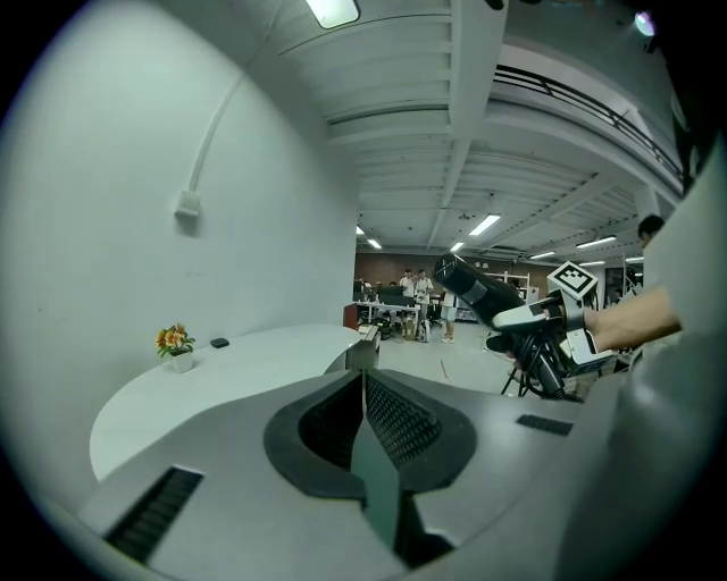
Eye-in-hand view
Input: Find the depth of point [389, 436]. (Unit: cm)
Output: 7.8 cm
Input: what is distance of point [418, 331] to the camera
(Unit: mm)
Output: 3725 mm
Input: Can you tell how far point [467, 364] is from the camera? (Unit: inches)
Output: 97.1 in
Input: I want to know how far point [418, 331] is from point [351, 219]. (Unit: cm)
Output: 286.2 cm
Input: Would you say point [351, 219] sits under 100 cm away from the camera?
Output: no
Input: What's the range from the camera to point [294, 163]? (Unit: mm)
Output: 963 mm
